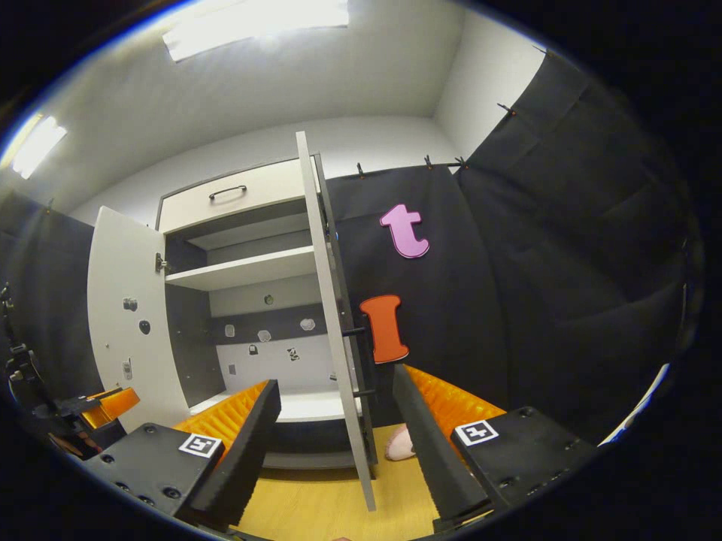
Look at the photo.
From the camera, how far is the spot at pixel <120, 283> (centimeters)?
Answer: 32.8 centimetres
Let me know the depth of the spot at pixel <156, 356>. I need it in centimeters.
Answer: 38.9 centimetres
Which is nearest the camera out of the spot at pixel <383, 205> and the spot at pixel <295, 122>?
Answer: the spot at pixel <383, 205>
